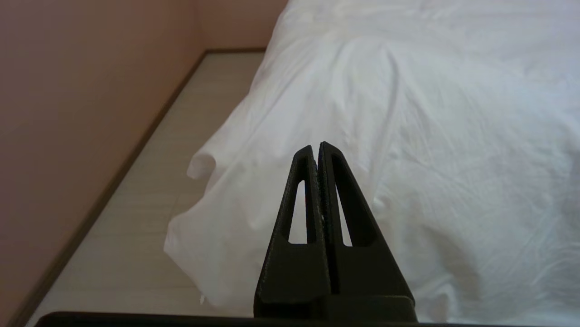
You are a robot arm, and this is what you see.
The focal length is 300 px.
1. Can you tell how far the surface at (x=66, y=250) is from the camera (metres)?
0.903
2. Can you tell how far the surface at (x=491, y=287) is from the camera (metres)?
0.436
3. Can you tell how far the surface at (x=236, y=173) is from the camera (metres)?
0.429
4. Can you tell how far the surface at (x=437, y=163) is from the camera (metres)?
0.407
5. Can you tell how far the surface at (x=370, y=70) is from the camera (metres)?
0.449
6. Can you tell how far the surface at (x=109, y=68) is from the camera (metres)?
1.164
